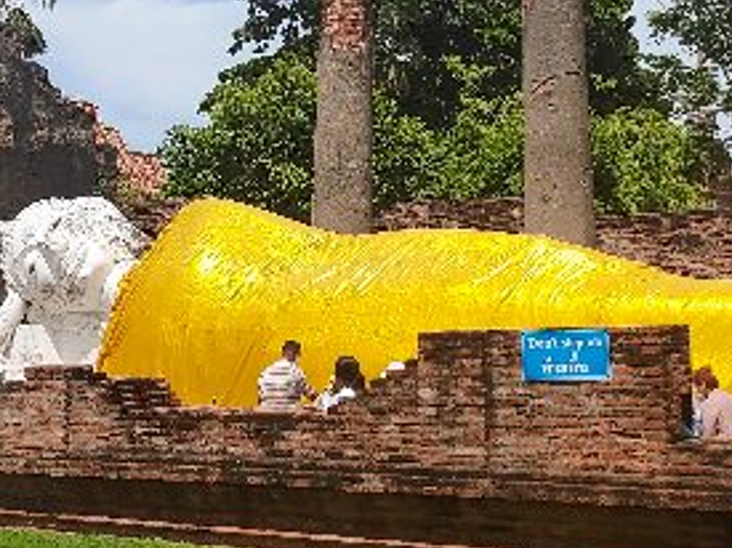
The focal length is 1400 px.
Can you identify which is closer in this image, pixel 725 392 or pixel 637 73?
pixel 725 392

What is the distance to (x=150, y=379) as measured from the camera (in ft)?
28.2

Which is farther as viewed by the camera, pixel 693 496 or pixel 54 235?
pixel 54 235

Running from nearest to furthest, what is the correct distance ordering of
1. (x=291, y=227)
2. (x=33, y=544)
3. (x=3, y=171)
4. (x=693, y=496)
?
(x=693, y=496) → (x=33, y=544) → (x=291, y=227) → (x=3, y=171)

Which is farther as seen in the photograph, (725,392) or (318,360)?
(318,360)

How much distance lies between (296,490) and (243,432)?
46 centimetres

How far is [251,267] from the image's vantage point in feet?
31.1

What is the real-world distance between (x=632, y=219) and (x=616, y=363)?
21.7 ft

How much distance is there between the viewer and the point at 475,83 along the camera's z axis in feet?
75.3

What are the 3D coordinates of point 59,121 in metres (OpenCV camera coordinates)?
(-4.10, -2.05, 18.60)

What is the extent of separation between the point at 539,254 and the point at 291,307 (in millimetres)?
1638

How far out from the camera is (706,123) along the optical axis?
23901 millimetres

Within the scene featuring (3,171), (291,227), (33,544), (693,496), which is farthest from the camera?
(3,171)

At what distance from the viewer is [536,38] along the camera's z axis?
40.1 ft

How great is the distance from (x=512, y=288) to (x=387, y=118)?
482 inches

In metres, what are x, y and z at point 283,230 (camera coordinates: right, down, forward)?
(-0.58, -0.31, 9.81)

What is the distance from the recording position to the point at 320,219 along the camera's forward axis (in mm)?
12450

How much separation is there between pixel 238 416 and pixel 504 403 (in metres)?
1.71

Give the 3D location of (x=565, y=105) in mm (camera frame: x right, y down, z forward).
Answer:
(1722, -1459, 12019)

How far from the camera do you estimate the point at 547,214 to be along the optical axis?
11936 mm

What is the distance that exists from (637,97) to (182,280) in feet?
51.1

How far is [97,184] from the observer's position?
19.0m

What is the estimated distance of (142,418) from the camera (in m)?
8.43
